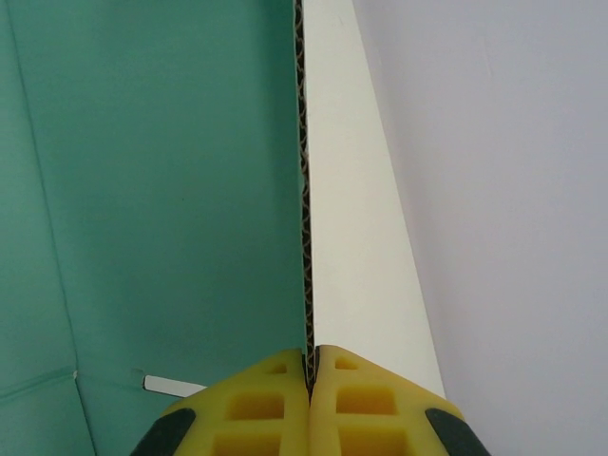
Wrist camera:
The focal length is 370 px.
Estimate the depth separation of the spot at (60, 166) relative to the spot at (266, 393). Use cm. around 4.0 centimetres
